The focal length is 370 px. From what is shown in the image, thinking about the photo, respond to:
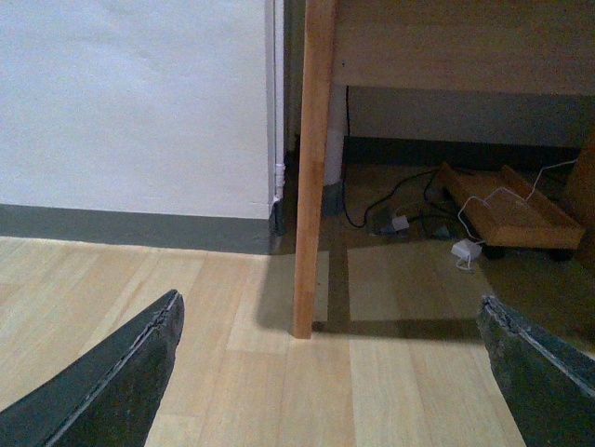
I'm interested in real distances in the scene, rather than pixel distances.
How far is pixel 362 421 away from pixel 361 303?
294 millimetres

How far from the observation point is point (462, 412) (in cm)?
62.6

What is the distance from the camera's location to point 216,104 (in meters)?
0.79

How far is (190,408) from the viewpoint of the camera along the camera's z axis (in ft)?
2.05

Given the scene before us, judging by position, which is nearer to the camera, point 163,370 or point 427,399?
point 163,370

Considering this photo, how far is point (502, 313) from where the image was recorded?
0.299ft

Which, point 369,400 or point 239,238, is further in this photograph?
point 239,238

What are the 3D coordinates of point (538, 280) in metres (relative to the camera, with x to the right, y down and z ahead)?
(0.639, 0.137, 0.972)

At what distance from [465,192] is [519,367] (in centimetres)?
122.8

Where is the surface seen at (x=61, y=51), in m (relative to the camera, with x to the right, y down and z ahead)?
(-0.483, -0.363, 0.754)

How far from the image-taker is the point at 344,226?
45.35 inches

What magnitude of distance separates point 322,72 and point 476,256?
2.462 ft

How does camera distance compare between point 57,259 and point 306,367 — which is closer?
point 306,367

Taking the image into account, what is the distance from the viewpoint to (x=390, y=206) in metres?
1.26

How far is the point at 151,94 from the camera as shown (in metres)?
0.78

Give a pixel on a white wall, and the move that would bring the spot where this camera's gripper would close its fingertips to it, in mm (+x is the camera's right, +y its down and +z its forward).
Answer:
[131,103], offset (-363, -288, 687)

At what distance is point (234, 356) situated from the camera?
72.4 centimetres

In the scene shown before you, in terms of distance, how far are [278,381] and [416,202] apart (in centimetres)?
84.9
